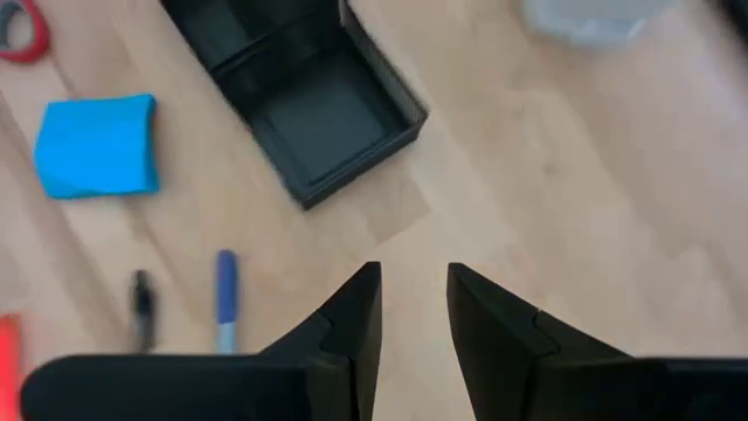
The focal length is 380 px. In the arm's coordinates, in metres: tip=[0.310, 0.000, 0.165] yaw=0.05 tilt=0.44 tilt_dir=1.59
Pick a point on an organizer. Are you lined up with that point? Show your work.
Organizer: at (310, 111)
Spot straight below the gripper: (386, 256)
Error right in the image ≈ -0.059 m
Error up in the image ≈ 0.109 m
Image right, in the arm's axes = (cos(yaw), sin(yaw)) = (cos(0.05), sin(0.05)) = (0.999, 0.050)
Image up, in the arm's axes = (-sin(yaw), cos(yaw)) = (-0.050, 0.999)
Move = error right · image right + error up · image up = -0.059 · (0.999, 0.050) + 0.109 · (-0.050, 0.999) = (-0.064, 0.106) m
Goal = tip + move = (0.310, 0.000) + (-0.064, 0.106) = (0.246, 0.106) m
Length of the move = √((-0.064)² + 0.106²) = 0.124 m
Lined up (within 0.02 m)? 0.124 ≥ 0.02, so no
